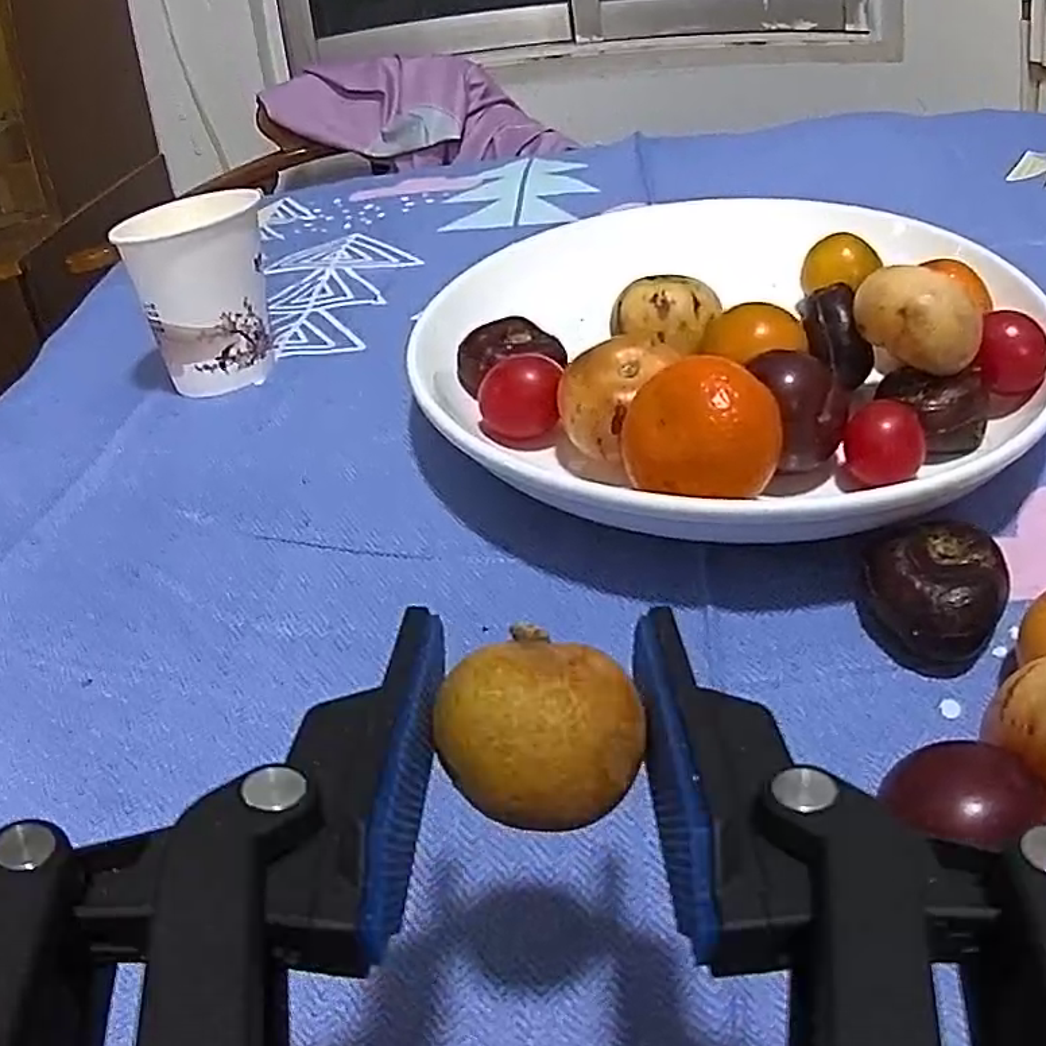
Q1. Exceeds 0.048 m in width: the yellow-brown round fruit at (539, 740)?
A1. no

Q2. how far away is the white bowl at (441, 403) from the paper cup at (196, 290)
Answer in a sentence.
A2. I get 0.142 m.

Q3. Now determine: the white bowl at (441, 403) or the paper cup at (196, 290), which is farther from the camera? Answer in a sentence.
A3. The paper cup is farther.

